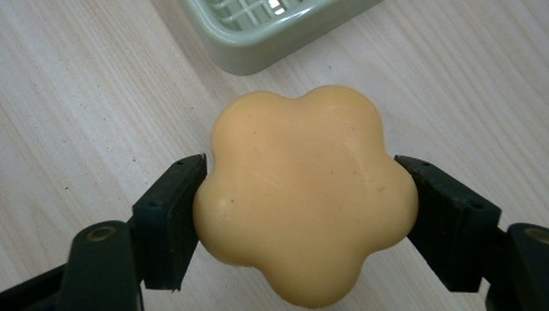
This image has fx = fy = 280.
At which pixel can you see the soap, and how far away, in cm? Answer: (x=304, y=195), 7.2 cm
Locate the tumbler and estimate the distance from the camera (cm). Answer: This photo doesn't show any tumbler.
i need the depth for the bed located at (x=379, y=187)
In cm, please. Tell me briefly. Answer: I can't spot any bed.
